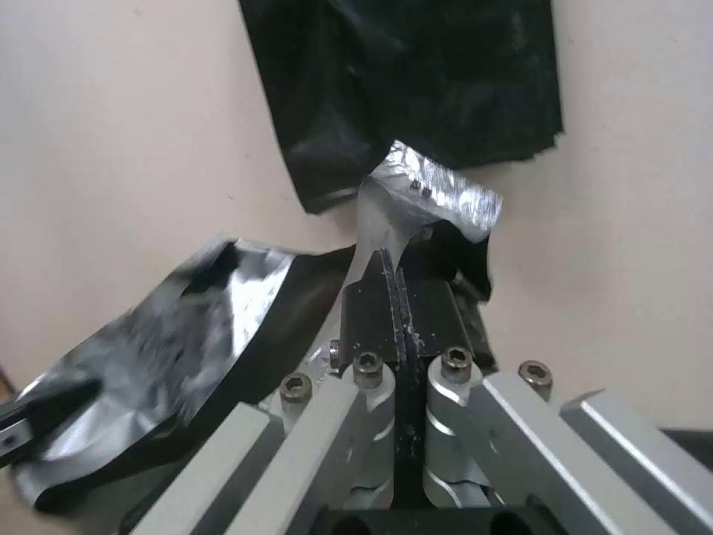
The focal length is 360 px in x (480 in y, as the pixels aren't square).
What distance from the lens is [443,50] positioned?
13.30 inches

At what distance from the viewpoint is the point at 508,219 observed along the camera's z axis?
0.46 m

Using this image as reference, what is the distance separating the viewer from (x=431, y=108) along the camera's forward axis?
1.196ft

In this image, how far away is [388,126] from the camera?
1.313 ft

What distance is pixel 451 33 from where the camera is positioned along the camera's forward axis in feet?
1.07

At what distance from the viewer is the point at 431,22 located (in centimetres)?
33.4

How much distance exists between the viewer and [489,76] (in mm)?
323

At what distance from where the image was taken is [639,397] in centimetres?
47.9
